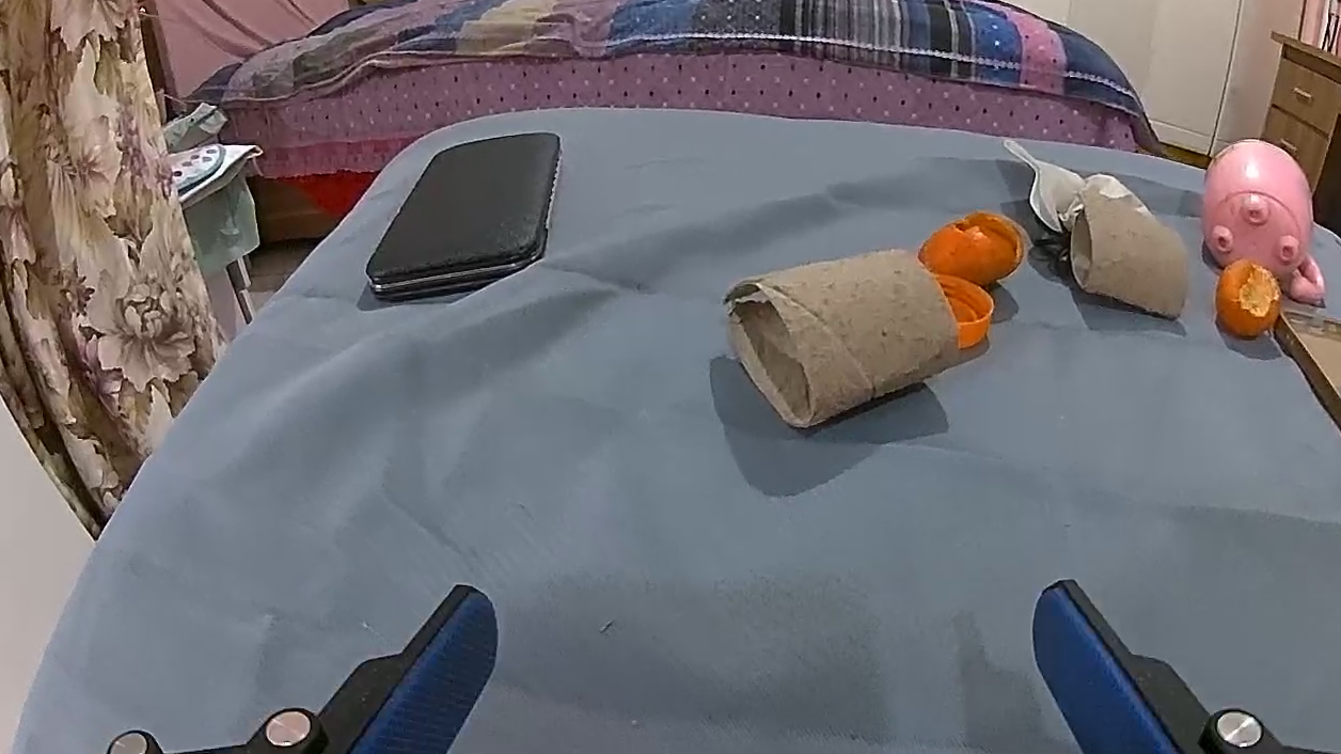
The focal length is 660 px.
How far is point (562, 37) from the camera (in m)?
1.043
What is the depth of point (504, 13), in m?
1.120
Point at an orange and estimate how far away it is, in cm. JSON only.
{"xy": [1250, 298], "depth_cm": 24.6}
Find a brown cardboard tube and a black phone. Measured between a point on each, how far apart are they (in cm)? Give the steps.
Brown cardboard tube: pixel (829, 338), depth ~ 17.8 cm
Black phone: pixel (473, 221), depth ~ 27.1 cm
Offset across the image ~ 16.2 cm
Depth offset = 27.1 - 17.8 = 9.3 cm
Distance = sqrt(offset across the image**2 + depth offset**2) = sqrt(16.2**2 + 9.3**2) = 18.7 cm
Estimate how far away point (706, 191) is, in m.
0.313
